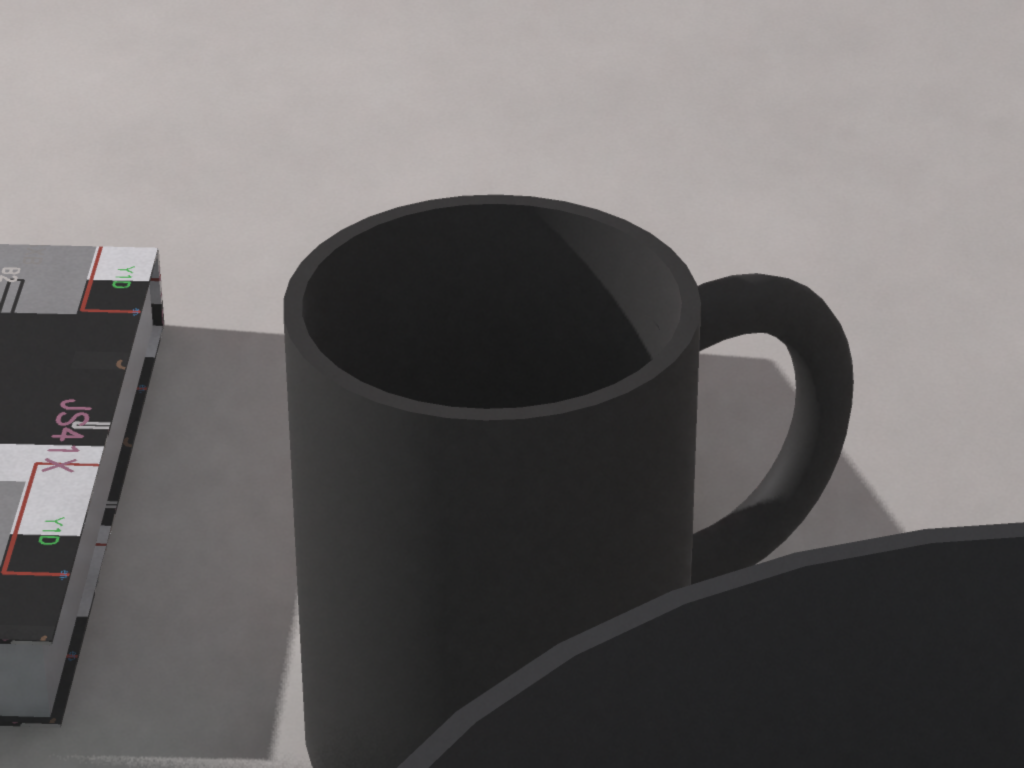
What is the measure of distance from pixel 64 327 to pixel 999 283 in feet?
0.638

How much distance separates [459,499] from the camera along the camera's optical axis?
480 millimetres

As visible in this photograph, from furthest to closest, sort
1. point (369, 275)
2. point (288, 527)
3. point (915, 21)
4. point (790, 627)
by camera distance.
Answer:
1. point (915, 21)
2. point (288, 527)
3. point (369, 275)
4. point (790, 627)

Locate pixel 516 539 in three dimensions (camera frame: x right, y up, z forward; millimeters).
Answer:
(1, -24, 484)

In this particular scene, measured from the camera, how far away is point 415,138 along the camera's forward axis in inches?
28.13

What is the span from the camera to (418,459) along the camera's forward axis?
0.477m

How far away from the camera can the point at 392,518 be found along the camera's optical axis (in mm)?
486

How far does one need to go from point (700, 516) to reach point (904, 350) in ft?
0.234

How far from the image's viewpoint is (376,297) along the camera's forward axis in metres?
0.524

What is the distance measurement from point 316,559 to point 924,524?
0.140 m

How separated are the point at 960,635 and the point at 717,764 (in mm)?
35

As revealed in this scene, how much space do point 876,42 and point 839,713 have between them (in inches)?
14.44

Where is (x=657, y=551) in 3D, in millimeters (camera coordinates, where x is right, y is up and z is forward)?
(23, -26, 501)

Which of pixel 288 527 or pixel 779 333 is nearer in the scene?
pixel 779 333

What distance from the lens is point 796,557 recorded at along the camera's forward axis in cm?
39.6

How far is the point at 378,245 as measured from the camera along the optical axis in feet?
1.704

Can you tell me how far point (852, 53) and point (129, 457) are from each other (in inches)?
8.84

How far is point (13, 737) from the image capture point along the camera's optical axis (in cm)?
54.4

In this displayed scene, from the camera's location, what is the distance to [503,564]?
1.595ft

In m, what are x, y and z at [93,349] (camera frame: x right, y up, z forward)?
(-0.080, 0.007, 0.609)

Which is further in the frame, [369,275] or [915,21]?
[915,21]

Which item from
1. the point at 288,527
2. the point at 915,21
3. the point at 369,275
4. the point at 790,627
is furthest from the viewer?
the point at 915,21
